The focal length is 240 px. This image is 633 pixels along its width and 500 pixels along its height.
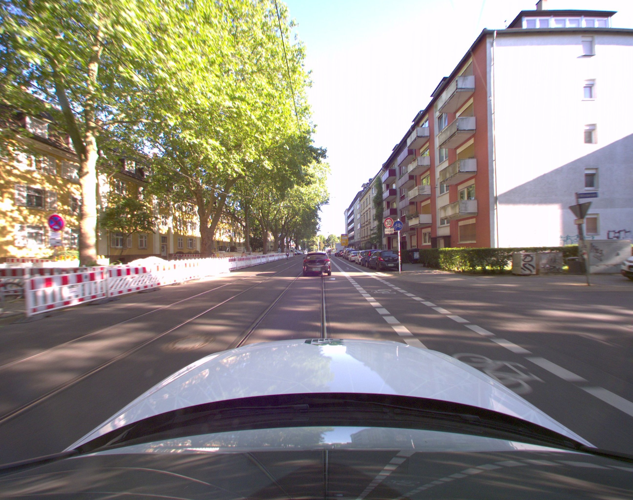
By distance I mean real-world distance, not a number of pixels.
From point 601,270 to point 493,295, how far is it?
29.3 ft

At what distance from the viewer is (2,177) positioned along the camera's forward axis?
648 inches

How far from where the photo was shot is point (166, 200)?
3356 cm

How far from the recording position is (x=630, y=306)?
5932mm

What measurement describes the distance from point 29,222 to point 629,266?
35.6m

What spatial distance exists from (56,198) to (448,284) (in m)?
29.6

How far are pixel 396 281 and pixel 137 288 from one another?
10.6m

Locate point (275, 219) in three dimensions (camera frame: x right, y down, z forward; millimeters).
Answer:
(-10825, -6789, 55982)

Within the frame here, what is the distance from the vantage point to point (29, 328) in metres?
5.00

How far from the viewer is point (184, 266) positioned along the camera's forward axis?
1242 cm

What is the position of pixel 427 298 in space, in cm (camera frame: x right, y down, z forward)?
(322, 148, 719)

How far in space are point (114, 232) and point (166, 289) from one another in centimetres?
2220

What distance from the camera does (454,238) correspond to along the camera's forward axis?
1874 cm

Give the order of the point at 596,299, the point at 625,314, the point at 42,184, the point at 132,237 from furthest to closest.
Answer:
1. the point at 132,237
2. the point at 42,184
3. the point at 596,299
4. the point at 625,314

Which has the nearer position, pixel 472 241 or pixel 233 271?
pixel 472 241

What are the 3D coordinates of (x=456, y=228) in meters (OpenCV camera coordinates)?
(10.54, -1.52, 18.41)

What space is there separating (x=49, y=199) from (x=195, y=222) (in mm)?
22151

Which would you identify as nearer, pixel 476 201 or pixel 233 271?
pixel 476 201

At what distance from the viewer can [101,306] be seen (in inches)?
275

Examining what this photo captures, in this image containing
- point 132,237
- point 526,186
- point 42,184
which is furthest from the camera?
point 132,237

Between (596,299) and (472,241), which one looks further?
(472,241)

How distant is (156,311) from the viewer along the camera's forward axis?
6106mm

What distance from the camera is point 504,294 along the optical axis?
753cm
